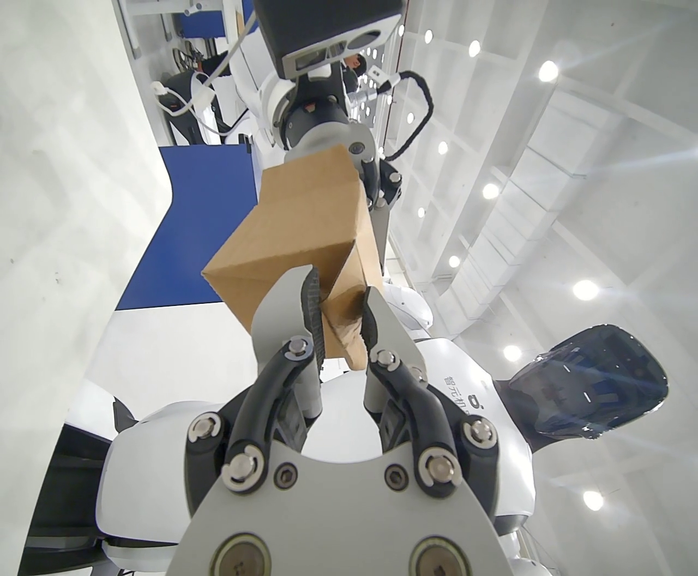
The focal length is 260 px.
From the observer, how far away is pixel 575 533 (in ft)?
11.252

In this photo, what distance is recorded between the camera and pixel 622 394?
1.226 feet

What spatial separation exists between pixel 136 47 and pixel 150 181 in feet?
6.691

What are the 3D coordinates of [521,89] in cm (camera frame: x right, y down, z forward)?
(290.4, -329.8, 390.4)

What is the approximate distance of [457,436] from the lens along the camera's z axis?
0.071 metres

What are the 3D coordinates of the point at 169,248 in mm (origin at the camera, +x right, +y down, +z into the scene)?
(-688, -189, 1031)

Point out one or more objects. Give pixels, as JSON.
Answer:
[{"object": "round white ceiling lights", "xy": [547, 69]}]

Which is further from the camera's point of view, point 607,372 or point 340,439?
point 607,372

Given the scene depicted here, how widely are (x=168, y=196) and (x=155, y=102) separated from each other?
2.049 meters

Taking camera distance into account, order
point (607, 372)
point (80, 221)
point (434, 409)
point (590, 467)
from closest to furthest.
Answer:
point (434, 409), point (80, 221), point (607, 372), point (590, 467)

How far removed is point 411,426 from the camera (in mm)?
66

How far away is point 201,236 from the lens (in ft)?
3.371

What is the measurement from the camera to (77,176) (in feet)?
0.969

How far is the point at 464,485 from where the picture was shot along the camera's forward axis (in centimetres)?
5.5

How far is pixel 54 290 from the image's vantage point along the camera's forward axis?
26.0cm

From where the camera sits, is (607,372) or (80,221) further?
(607,372)

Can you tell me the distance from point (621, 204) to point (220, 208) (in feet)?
15.975

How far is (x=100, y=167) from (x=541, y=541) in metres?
6.675
